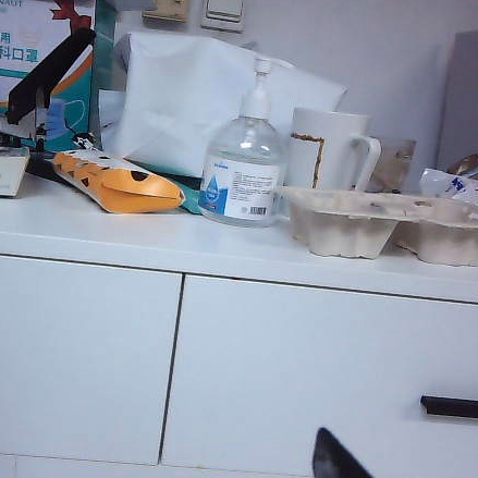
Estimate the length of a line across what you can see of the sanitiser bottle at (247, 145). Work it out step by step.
Physical size: about 16.5 cm
Edges: (234, 224), (263, 61)
Apparent size = sqrt((263 - 234)^2 + (224 - 61)^2) = 166 px
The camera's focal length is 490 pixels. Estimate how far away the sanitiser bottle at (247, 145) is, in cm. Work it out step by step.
Depth = focal length * physical size / apparent size = 490 * 16.5 / 166 = 48.7 cm
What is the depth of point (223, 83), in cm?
60.6
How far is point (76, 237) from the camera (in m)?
0.41
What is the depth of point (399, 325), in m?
0.43
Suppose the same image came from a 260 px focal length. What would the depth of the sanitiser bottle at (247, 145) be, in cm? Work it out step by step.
Depth = focal length * physical size / apparent size = 260 * 16.5 / 166 = 25.8 cm
